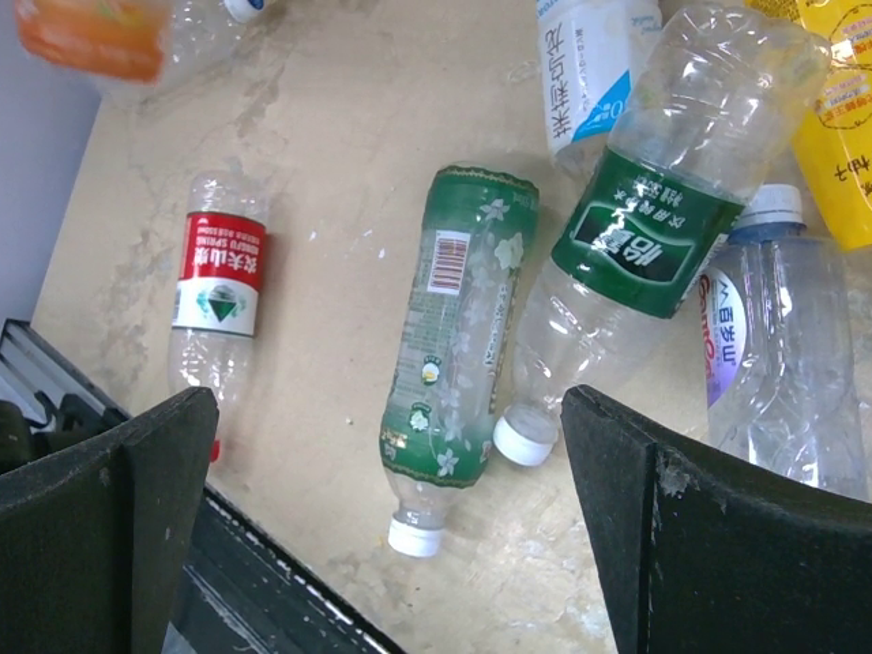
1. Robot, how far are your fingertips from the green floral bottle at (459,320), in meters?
0.171
